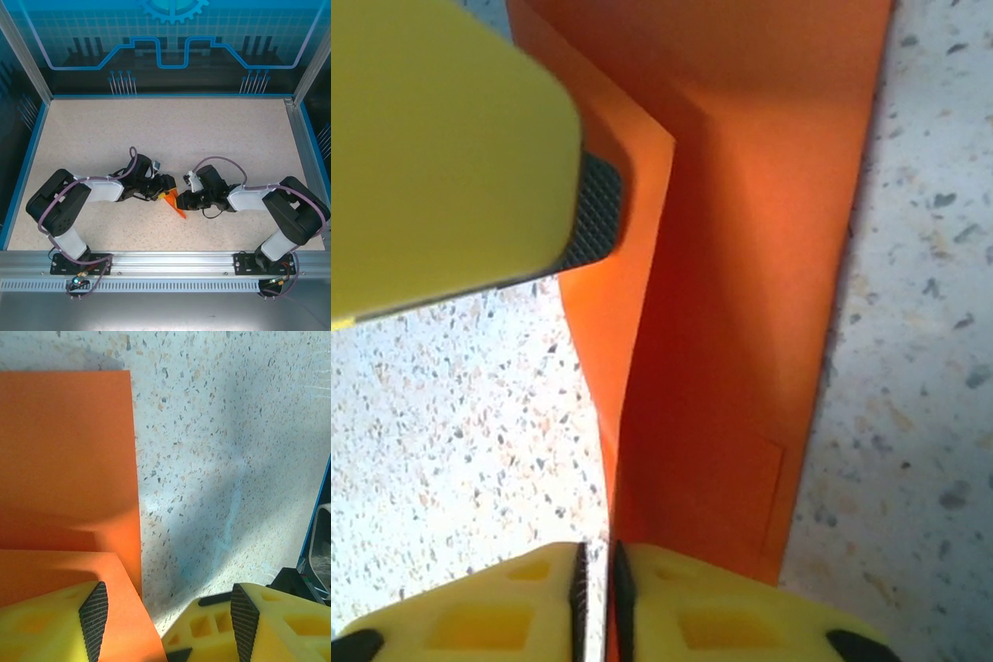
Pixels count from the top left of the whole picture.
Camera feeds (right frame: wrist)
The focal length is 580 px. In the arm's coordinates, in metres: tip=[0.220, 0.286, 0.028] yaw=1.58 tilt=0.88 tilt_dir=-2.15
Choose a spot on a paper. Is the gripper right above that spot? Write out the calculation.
Paper: at (753, 265)
Spot straight below the gripper: (671, 542)
Offset right in the picture ~ 0.018 m
Offset up in the picture ~ 0.049 m
Picture right, in the arm's axes = (cos(yaw), sin(yaw)) = (cos(1.58), sin(1.58)) = (-0.009, 1.000)
Picture up, in the arm's axes = (-sin(yaw), cos(yaw)) = (-1.000, -0.009)
Move = offset right * picture right + offset up * picture up = 0.018 * (-0.009, 1.000) + 0.049 * (-1.000, -0.009) = (-0.049, 0.018) m
New position = tip + move = (0.220, 0.286) + (-0.049, 0.018) = (0.171, 0.304) m
Distance to move = sqrt((-0.049)**2 + 0.018**2) = 0.052 m
Lined up (within 0.02 m)? 0.052 >= 0.02, so no
